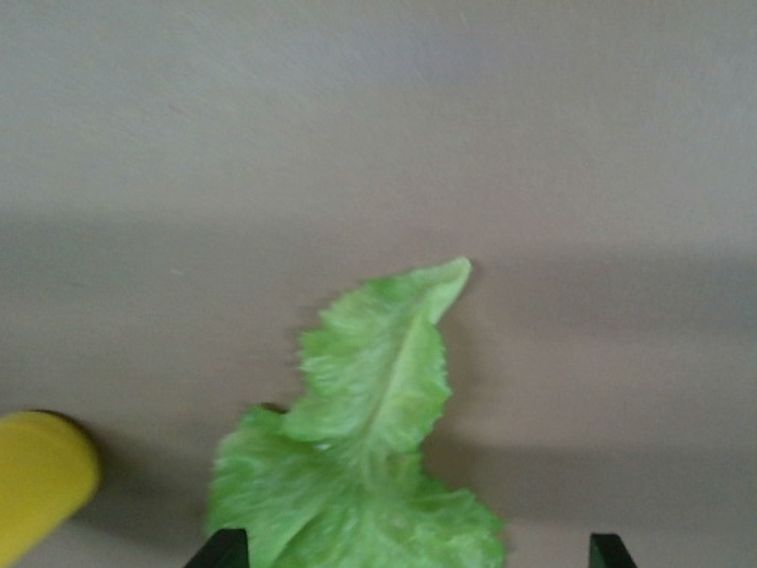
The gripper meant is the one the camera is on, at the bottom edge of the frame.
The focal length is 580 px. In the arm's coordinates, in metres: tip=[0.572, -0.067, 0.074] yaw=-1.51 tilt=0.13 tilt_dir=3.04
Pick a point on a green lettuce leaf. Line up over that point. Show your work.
Green lettuce leaf: at (362, 543)
Spot straight below the gripper: (436, 438)
Error right in the image ≈ -0.029 m
Error up in the image ≈ -0.039 m
Image right, in the arm's axes = (cos(yaw), sin(yaw)) = (cos(-1.51), sin(-1.51)) = (0.061, -0.998)
Image up, in the arm's axes = (-sin(yaw), cos(yaw)) = (0.998, 0.061)
Move = error right · image right + error up · image up = -0.029 · (0.061, -0.998) + (-0.039) · (0.998, 0.061) = (-0.041, 0.027) m
Target = tip + move = (0.572, -0.067) + (-0.041, 0.027) = (0.531, -0.040) m
Length of the move = √((-0.041)² + 0.027²) = 0.049 m
Already lined up (within 0.02 m)? 0.049 ≥ 0.02, so no
